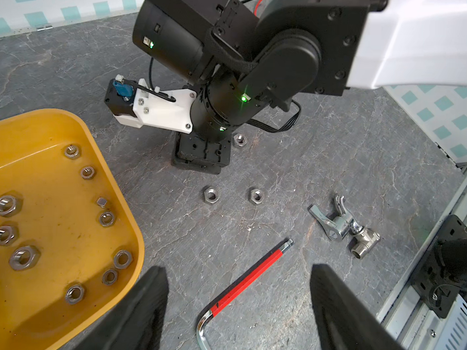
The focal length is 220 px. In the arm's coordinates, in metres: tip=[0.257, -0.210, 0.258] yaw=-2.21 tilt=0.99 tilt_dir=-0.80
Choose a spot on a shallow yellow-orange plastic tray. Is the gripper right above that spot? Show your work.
Shallow yellow-orange plastic tray: at (6, 313)
Spot straight below the gripper: (193, 281)
Error right in the image ≈ -0.205 m
Error up in the image ≈ -0.028 m
Image right, in the arm's axes = (cos(yaw), sin(yaw)) = (cos(-2.21), sin(-2.21)) = (-0.597, -0.803)
Image up, in the arm's axes = (-sin(yaw), cos(yaw)) = (0.803, -0.597)
Move = error right × image right + error up × image up = -0.205 × (-0.597, -0.803) + (-0.028) × (0.803, -0.597) = (0.100, 0.181) m
Target = tip + move = (0.257, -0.210) + (0.100, 0.181) = (0.357, -0.029) m
Length of the move = √(0.100² + 0.181²) = 0.207 m
Lined up (within 0.02 m)? 0.207 ≥ 0.02, so no
